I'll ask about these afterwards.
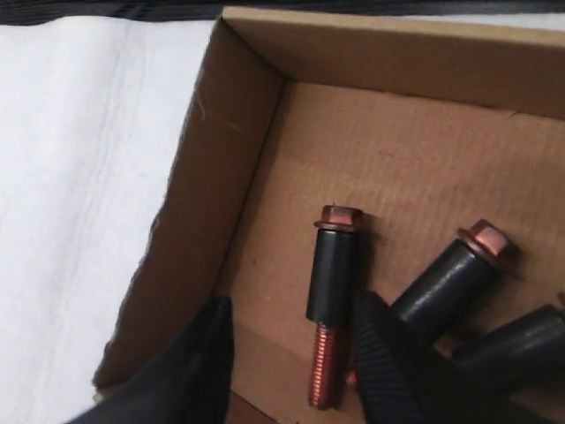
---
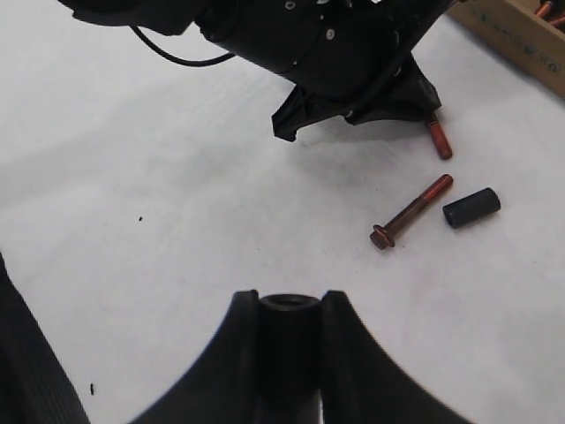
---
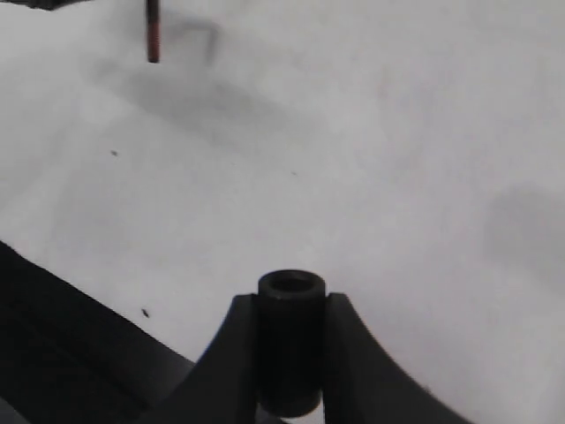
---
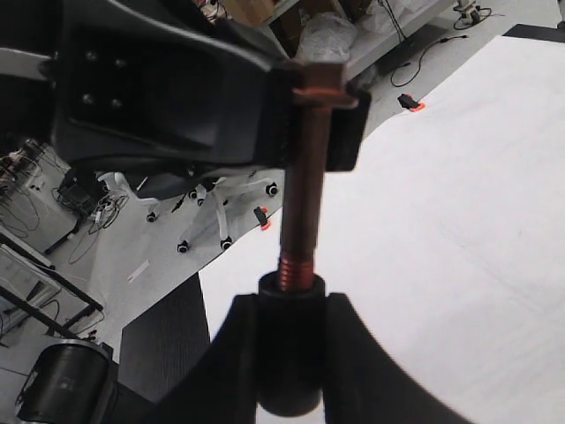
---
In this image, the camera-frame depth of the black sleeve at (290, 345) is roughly 4.1in.
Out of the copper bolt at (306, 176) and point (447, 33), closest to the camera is the copper bolt at (306, 176).
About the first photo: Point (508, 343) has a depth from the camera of 4.9in.
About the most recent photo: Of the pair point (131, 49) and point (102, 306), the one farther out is point (102, 306).
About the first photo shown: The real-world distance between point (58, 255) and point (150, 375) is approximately 8.9in.
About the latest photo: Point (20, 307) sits 102.0in from the camera.
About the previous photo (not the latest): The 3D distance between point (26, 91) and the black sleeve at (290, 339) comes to 18.9in.
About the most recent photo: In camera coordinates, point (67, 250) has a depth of 156.7in.
